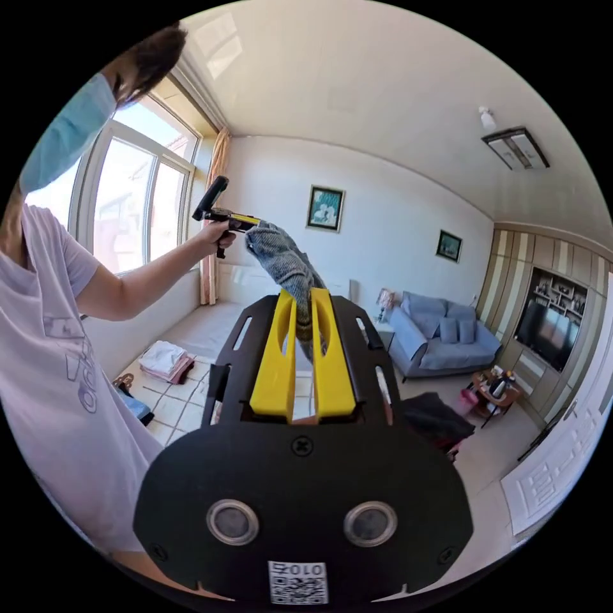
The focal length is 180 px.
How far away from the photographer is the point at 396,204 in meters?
2.121

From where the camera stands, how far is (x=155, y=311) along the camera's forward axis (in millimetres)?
1214

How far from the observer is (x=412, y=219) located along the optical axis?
2197 millimetres

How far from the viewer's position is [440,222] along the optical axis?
7.249 ft

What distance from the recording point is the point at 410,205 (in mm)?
2122

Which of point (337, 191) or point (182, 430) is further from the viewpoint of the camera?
point (337, 191)

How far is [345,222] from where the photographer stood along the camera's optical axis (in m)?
2.198

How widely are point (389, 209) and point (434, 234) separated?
904 mm

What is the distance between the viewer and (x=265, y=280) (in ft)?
7.686

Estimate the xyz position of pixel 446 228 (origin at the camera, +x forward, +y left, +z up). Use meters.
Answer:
(2.246, -2.356, 1.390)

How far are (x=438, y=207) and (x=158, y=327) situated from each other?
158.09 inches

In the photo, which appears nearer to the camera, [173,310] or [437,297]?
[173,310]

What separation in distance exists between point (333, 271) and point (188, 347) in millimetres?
1955

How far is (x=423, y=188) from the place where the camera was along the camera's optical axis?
2.029 metres

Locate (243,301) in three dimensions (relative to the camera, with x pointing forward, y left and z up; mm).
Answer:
(2389, 873, 151)

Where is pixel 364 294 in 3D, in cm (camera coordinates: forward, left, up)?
(251.7, -85.7, 25.2)

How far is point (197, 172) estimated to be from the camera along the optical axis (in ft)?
5.167

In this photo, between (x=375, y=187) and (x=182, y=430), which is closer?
(x=182, y=430)

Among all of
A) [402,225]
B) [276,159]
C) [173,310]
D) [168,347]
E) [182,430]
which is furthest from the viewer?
[402,225]

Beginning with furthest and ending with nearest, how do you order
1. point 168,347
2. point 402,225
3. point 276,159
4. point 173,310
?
point 402,225 > point 276,159 > point 173,310 > point 168,347

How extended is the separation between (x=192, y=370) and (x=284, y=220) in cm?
200.8

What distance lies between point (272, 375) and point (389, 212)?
2808 millimetres

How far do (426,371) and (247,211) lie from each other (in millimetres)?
3122
